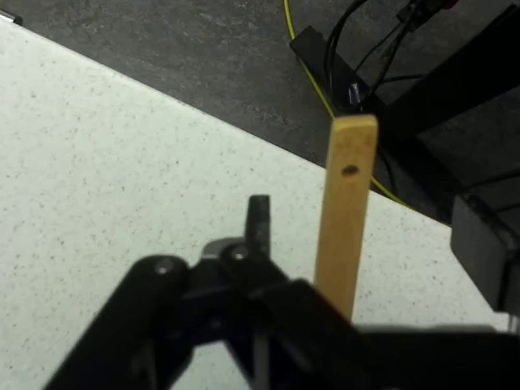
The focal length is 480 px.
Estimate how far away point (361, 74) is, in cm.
118.2
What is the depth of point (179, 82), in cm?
116.4
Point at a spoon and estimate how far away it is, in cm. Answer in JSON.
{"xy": [345, 218], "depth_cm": 13.5}
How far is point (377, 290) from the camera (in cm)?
29.2
